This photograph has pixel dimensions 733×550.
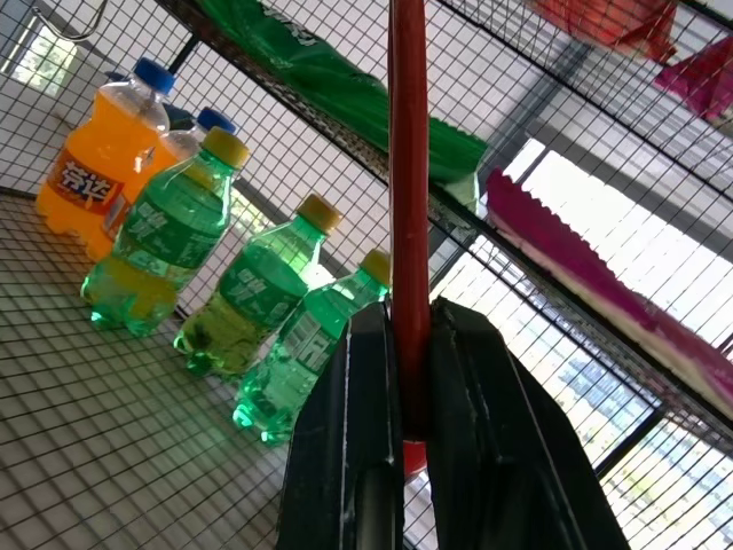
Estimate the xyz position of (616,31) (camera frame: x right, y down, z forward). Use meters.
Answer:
(0.145, -0.136, 0.251)

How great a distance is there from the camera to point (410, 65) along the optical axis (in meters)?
0.08

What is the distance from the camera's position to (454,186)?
154 millimetres

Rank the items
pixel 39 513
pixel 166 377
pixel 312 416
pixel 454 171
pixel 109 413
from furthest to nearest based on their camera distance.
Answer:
pixel 166 377 → pixel 109 413 → pixel 39 513 → pixel 454 171 → pixel 312 416

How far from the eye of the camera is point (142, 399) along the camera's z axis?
0.28 metres

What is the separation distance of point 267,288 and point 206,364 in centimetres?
7.6

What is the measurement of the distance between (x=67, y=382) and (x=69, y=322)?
0.06 m

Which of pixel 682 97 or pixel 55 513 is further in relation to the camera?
pixel 682 97

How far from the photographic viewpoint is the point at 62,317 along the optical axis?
0.978 feet

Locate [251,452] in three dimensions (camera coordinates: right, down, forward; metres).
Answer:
(-0.074, 0.123, 0.312)

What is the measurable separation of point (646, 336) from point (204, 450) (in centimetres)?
25.4

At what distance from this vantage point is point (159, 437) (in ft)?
0.88

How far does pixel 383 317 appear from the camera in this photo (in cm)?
8.3

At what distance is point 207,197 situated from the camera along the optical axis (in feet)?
0.99

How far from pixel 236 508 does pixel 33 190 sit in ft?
1.10

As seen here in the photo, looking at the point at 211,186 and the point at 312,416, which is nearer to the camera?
the point at 312,416

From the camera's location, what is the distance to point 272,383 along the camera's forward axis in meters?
0.31

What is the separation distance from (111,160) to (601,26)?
348 mm

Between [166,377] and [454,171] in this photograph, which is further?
[166,377]

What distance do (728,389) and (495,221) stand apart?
7.8 cm

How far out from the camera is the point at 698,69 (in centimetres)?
24.8

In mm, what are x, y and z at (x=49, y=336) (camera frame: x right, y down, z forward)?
(-189, 38, 276)

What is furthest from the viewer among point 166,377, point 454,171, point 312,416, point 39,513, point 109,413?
point 166,377
